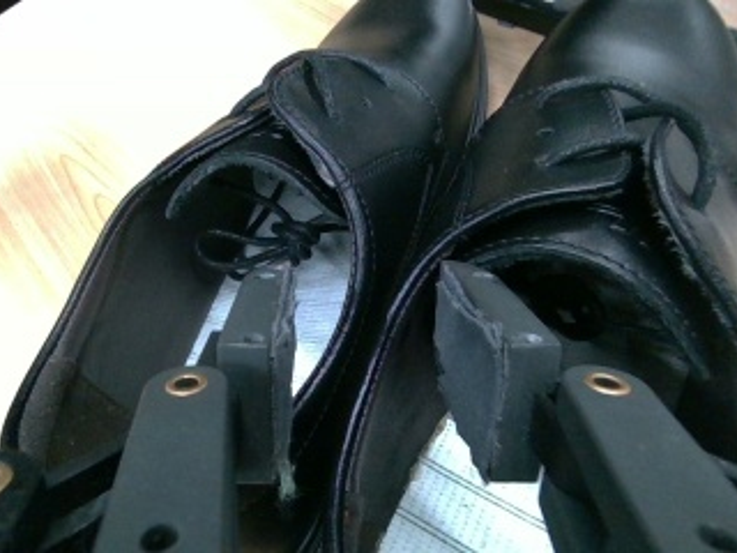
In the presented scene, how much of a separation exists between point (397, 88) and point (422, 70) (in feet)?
0.09

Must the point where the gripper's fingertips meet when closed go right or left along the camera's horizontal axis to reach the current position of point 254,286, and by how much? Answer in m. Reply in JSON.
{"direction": "left", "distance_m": 0.020}

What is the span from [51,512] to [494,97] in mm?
252

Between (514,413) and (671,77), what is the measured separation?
14.0 centimetres

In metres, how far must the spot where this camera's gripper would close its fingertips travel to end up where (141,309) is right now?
0.10

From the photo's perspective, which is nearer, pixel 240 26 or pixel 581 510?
pixel 581 510

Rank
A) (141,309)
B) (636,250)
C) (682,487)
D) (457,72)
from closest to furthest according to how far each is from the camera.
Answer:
(682,487), (636,250), (141,309), (457,72)

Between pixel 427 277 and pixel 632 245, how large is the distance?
0.125 feet

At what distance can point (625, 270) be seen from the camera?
3.61 inches

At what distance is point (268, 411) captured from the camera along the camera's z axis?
7.4 centimetres

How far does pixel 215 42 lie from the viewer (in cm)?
32.0

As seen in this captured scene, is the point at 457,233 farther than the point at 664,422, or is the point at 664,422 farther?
the point at 457,233

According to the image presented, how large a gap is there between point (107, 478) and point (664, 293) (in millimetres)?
93

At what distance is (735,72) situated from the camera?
18.2 cm

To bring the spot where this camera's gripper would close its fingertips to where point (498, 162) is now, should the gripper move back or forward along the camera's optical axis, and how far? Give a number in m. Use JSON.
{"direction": "forward", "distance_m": 0.020}

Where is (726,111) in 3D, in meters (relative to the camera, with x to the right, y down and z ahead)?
(0.109, -0.051, 0.163)

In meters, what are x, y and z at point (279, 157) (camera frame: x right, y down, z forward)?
(-0.025, -0.033, 0.138)

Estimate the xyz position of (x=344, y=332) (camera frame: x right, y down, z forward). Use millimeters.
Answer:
(-5, 12, 105)

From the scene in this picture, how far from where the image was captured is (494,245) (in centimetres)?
10.3

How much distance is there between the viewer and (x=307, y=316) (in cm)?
20.9

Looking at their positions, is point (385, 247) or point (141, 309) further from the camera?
point (141, 309)

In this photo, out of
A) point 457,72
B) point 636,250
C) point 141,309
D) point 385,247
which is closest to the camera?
point 636,250

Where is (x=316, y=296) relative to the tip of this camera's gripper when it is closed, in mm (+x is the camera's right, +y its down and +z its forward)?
(-21, 2, 100)

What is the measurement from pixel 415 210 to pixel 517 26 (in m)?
0.18

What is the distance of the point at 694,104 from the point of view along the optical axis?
0.505 feet

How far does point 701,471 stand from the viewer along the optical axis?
58mm

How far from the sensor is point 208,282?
0.20 meters
